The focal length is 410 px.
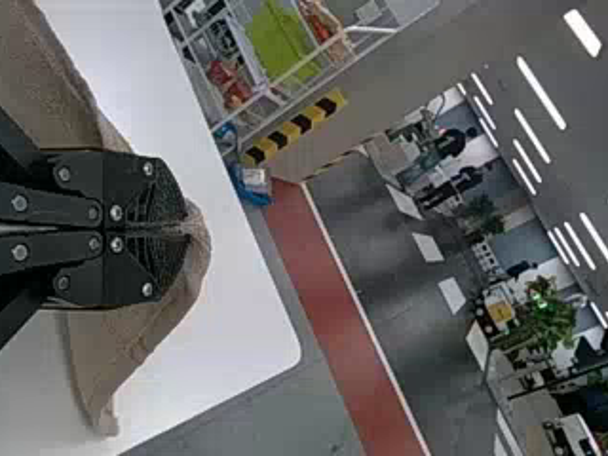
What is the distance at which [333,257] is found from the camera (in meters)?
3.393

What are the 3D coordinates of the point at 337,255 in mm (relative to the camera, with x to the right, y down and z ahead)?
(287, 232, 3479)

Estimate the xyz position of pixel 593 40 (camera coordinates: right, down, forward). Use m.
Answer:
(2.566, -1.658, 3.467)

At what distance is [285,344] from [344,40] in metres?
1.570

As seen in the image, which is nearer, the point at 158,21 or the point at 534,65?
the point at 158,21

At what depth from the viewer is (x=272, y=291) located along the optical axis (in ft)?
2.373

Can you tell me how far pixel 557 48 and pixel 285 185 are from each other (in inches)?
140.35

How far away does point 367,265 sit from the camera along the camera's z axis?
4044 millimetres

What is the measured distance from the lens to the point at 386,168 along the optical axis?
7.313 meters

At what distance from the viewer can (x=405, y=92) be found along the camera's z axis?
8.879ft

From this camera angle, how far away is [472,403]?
15.428ft

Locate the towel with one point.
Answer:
[132, 342]

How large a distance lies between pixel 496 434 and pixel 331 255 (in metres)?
3.526

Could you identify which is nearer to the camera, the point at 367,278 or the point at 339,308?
the point at 339,308

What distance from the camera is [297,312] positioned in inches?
96.61

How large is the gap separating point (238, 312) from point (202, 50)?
219.7 cm

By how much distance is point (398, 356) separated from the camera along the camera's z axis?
3504 millimetres

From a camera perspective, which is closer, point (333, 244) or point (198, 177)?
point (198, 177)
